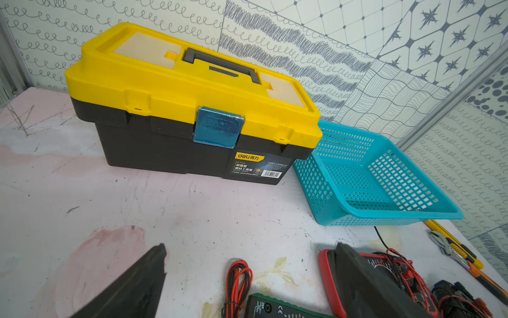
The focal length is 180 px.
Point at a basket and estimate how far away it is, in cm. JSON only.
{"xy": [364, 184], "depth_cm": 51.6}
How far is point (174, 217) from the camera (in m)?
0.287
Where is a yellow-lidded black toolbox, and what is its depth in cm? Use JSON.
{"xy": [186, 109], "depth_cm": 23.4}
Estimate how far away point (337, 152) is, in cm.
53.2
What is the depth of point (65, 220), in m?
0.238
